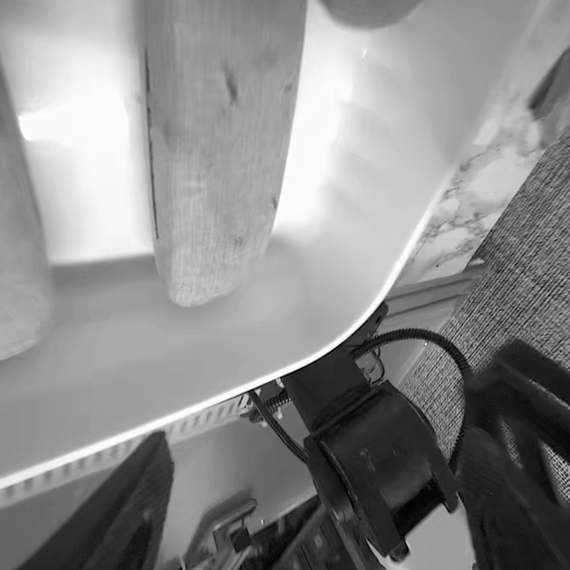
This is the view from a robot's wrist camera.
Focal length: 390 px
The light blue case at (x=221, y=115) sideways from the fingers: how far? My estimate is 3.1 cm left.
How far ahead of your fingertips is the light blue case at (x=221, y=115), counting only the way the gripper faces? Around 8.1 cm forward.
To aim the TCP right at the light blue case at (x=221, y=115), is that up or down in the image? Up, in the camera frame.
